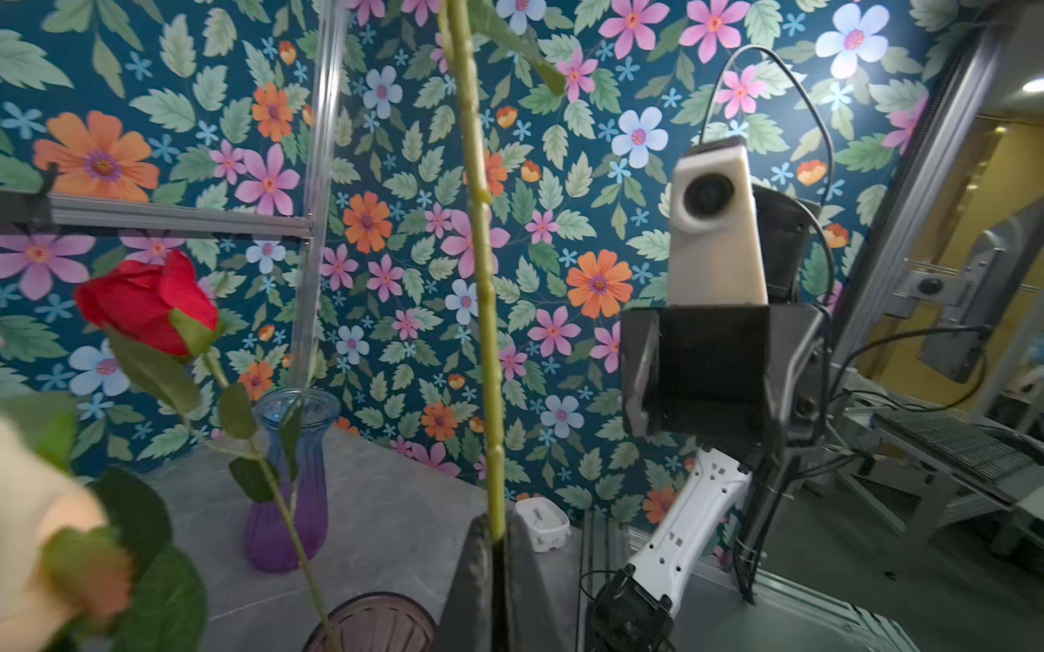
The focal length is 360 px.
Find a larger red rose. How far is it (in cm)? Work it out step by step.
Location: (128, 300)
Edges: (123, 262), (174, 355)
Apparent size = sqrt((174 - 123)^2 + (355 - 262)^2) = 106 px
True size ≈ 5.6 cm
Distance from the camera = focal length * true size / apparent size = 360 * 5.6 / 106 = 19.0 cm
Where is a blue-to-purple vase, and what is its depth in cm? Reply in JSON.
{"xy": [269, 546], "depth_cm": 49.2}
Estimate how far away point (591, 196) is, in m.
0.670
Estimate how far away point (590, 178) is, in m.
0.663
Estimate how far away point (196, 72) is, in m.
0.526
